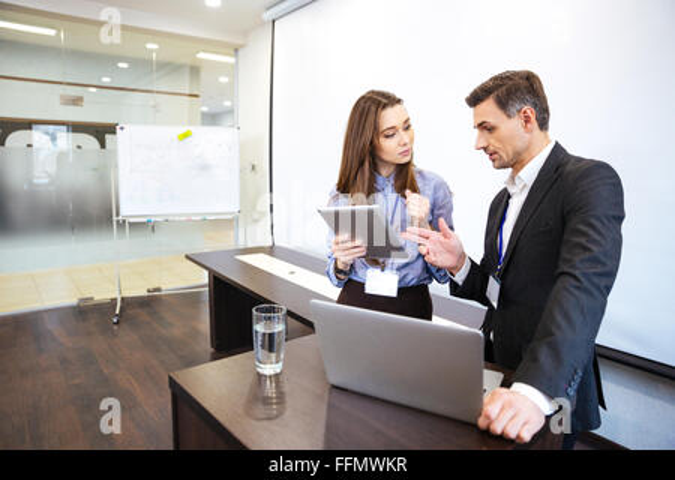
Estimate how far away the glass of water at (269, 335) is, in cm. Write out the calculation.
Endpoints: (269, 303), (269, 376)
Physical span: about 18.2 cm
Span in pixels = 376 - 303 = 73 px
Focal length: about 440 px
Depth = focal length * physical span / span in pixels = 440 * 18.2 / 73 = 109.7 cm
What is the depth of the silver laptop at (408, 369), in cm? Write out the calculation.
Endpoints: (318, 346), (485, 376)
Physical span: about 33.1 cm
Span in pixels = sqrt((485 - 318)^2 + (376 - 346)^2) = 170 px
Depth = focal length * physical span / span in pixels = 440 * 33.1 / 170 = 85.7 cm
